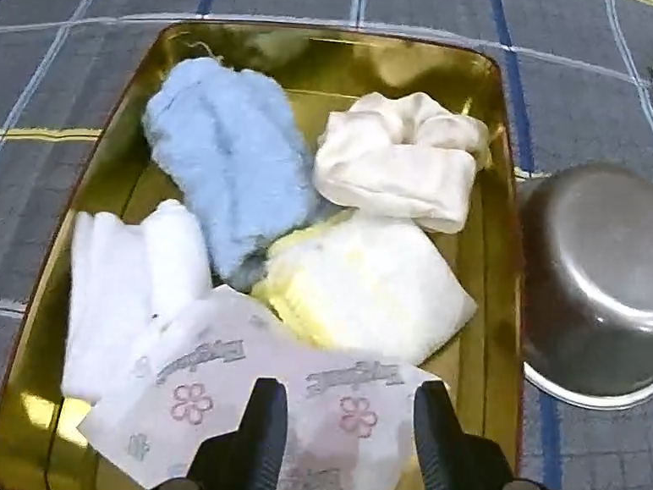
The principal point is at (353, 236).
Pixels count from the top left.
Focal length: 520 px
What is the 3D position of the cream scrunchie relative to the camera, given as x, y, z in mm with axes x right, y down, z forward? Answer: (20, -34, 205)
Determine the vector, in mm, from the camera's origin to the flowered packet, with components along x right, y down, z forward. Answer: (-5, 54, 156)
